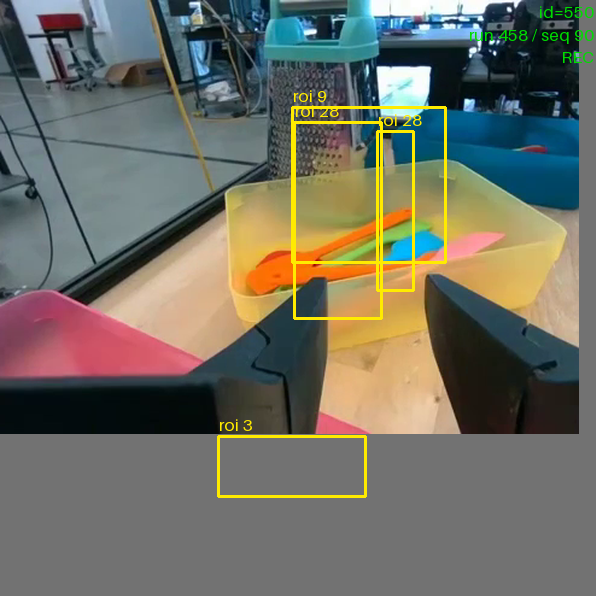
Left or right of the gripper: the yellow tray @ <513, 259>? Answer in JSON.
{"result": "right"}
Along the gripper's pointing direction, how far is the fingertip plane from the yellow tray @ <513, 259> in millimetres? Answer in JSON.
{"result_mm": 157}
